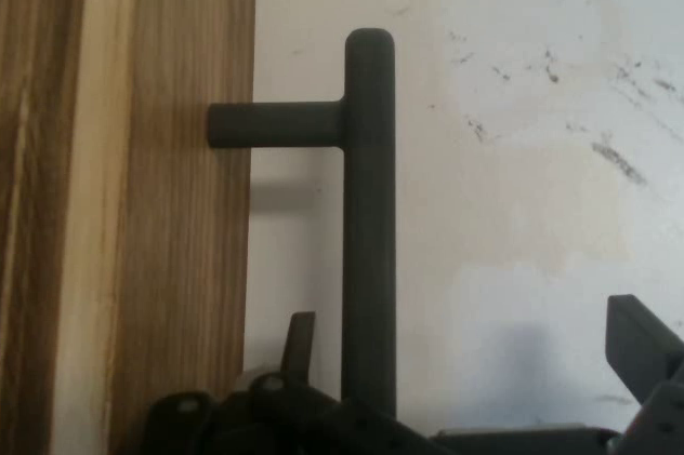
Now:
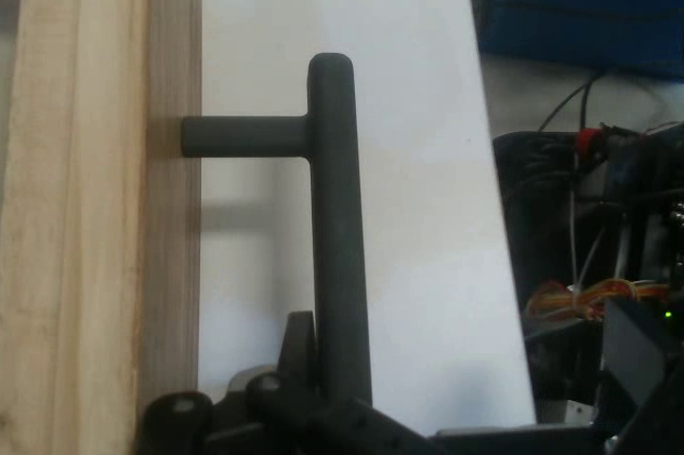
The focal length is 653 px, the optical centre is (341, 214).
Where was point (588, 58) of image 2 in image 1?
out of view
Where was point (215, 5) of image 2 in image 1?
out of view
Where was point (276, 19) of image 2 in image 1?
out of view
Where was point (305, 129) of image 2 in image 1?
moved
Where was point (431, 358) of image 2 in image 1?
out of view
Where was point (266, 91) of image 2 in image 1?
out of view
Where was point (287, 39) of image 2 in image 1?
out of view
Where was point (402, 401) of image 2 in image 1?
out of view
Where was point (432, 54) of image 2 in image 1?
out of view
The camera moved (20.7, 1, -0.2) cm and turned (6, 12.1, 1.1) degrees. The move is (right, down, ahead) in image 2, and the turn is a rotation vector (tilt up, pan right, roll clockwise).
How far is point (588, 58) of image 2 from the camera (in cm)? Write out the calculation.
Same point in image 1: out of view, so can't triangulate
Estimated depth ≈ 86.1 cm
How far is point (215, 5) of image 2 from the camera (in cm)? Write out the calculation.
Same point in image 1: out of view, so can't triangulate
Estimated depth ≈ 30.2 cm
